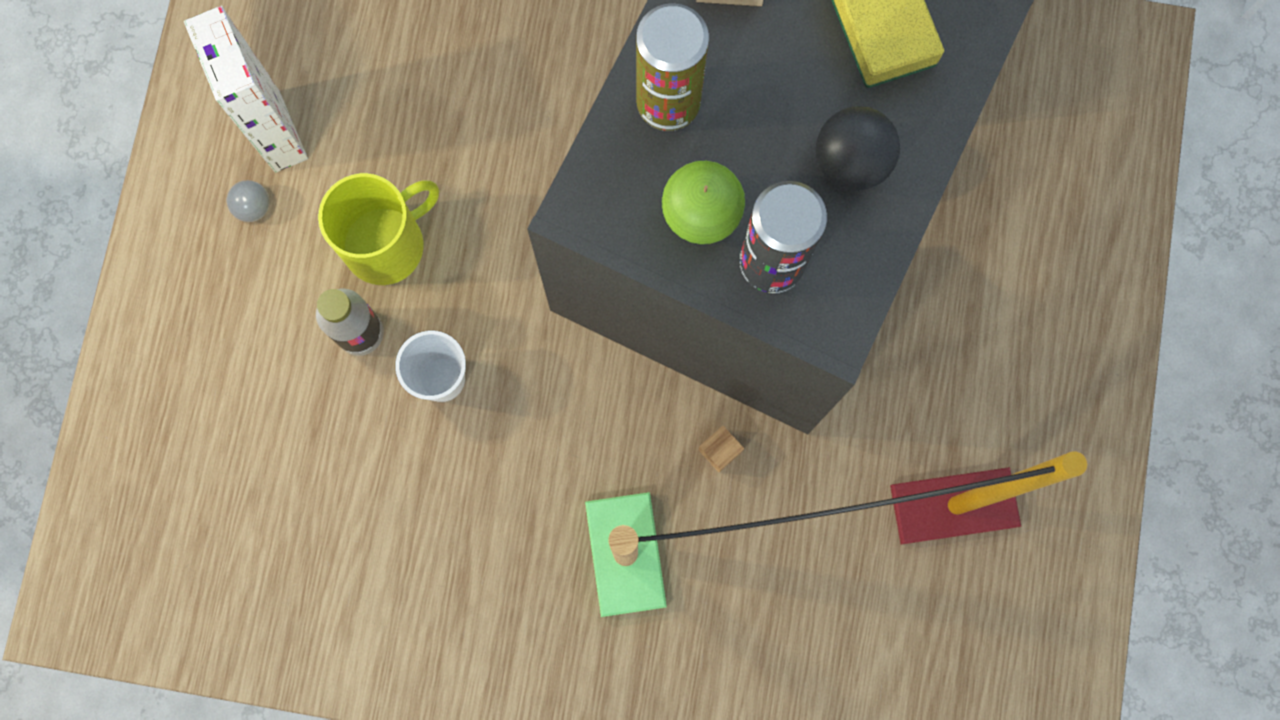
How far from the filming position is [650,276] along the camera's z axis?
3.642 ft

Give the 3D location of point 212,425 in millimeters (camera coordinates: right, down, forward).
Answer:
(-434, 67, 1393)

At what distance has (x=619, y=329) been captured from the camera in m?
1.335

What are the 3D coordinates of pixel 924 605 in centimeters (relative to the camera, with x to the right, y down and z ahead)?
(28.2, 24.4, 136.2)

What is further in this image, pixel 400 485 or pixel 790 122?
pixel 400 485

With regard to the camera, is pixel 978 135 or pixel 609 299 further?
pixel 978 135

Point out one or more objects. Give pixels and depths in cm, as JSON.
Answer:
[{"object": "ball", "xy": [857, 148], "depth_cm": 106.3}]

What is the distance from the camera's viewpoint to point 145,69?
2383mm

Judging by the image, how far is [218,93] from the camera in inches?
48.85

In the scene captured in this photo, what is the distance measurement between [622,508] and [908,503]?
0.285 meters

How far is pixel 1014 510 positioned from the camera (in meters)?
1.364

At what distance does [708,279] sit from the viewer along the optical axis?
1.110 metres

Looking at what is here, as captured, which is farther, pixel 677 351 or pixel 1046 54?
pixel 1046 54

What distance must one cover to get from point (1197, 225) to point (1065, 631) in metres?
1.218

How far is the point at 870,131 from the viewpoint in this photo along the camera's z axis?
1064mm

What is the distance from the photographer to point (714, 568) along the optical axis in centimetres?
136.8

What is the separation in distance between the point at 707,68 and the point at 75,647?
834 millimetres

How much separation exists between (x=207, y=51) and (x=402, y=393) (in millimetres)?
381
